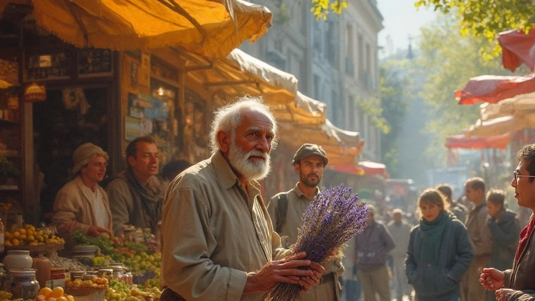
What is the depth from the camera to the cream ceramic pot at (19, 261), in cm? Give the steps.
Edge pixels: (2, 262), (32, 259)
Real size across the view: about 22.5 cm
Apparent size = sqrt((32 - 2)^2 + (262 - 259)^2) = 30 px
Focal length: about 740 px
Distance = focal length * real size / apparent size = 740 * 22.5 / 30 = 555.0 cm
